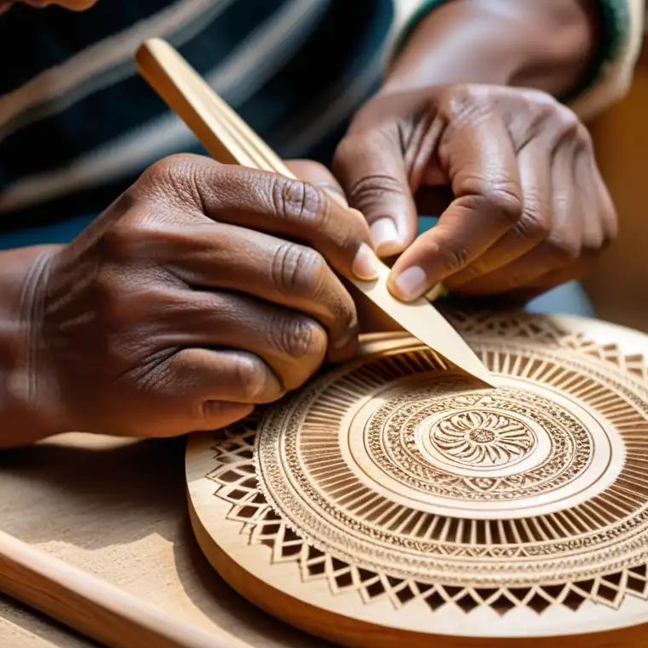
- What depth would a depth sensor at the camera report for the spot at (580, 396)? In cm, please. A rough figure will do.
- 48 cm.
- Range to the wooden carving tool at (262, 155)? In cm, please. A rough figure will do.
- 52 cm.
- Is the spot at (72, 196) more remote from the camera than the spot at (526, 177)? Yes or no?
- Yes.
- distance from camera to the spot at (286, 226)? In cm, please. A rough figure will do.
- 46 cm.
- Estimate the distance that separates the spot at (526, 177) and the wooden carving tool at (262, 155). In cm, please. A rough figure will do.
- 9 cm.
